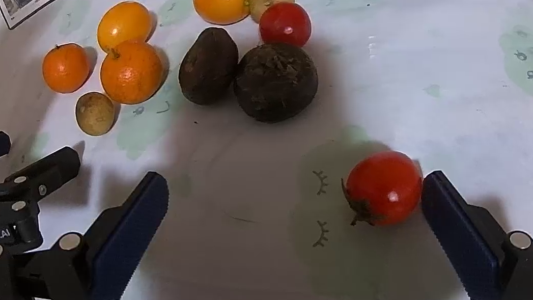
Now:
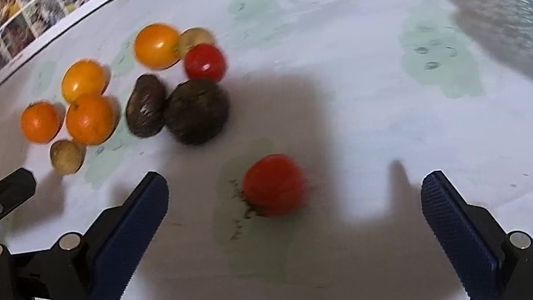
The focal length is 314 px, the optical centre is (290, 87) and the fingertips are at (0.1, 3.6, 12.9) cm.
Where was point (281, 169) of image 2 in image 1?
[400, 169]
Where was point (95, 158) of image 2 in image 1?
[132, 120]
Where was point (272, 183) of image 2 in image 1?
[390, 185]
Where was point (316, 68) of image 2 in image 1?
[415, 53]
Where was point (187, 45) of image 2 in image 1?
[265, 1]
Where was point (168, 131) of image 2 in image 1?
[237, 101]
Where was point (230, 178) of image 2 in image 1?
[315, 168]
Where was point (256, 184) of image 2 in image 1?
[369, 184]
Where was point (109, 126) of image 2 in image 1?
[155, 83]
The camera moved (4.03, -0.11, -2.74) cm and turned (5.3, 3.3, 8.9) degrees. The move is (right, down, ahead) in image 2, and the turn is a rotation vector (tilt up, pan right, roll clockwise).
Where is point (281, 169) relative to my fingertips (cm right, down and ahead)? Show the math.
Match in image 1: (400, 169)
Lens distortion: small
With the camera's turn undone = (400, 169) rotated by (-5.3, -3.3, -8.9) degrees = (396, 182)
Disparity in x = 396 - 281 = 115 px
Pixels from centre = 396 - 290 = 106 px
Depth = (focal length * move right - pixels from centre * move ahead) / disparity = (314 * 4.03 - 106 * (-2.74)) / 115 = (1265.42 - (-290.44)) / 115 = 1555.86 / 115 = 13.5 cm
Right of the camera = (x - centre x) * depth / focal length = (281 - 290) * 13.5 / 314 = -0.4 cm
Down from the camera = (y - centre y) * depth / focal length = (169 - 87) * 13.5 / 314 = 3.5 cm
Offset = (right, down, depth) - fingertips = (-0.4, 3.5, 13.5) - (0.1, 3.6, 12.9) = (-0.5, -0.1, 0.6) cm
Would closing now pinch that exact spot? maybe
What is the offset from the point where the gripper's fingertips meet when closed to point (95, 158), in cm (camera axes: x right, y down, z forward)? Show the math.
Match in image 1: (132, 120)
Lens distortion: too large to triangulate
Depth: about 18.7 cm
Right of the camera: about -13.9 cm
Down from the camera: about 5.1 cm
Offset = (right, down, depth) - fingertips = (-13.9, 5.1, 18.7) - (0.1, 3.6, 12.9) = (-14.0, 1.5, 5.8) cm
Would closing now pinch that exact spot? no
